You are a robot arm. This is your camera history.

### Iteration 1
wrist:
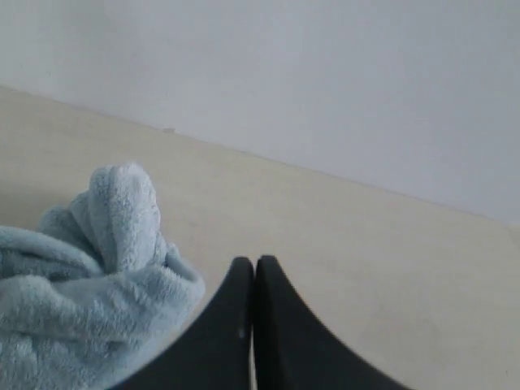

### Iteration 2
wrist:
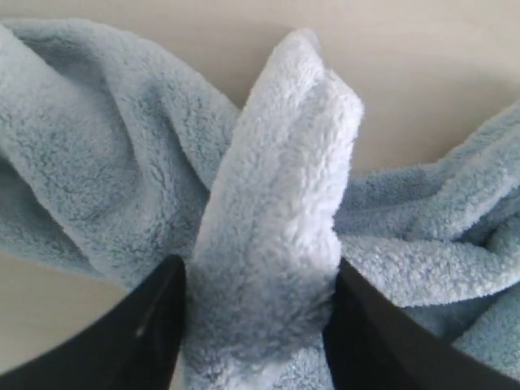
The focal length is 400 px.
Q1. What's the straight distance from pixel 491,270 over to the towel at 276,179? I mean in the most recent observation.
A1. 109 millimetres

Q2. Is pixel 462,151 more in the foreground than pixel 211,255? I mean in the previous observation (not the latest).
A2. no

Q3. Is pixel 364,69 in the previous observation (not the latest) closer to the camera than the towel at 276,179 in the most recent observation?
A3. no

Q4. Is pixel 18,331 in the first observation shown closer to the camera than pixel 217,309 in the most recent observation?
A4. no

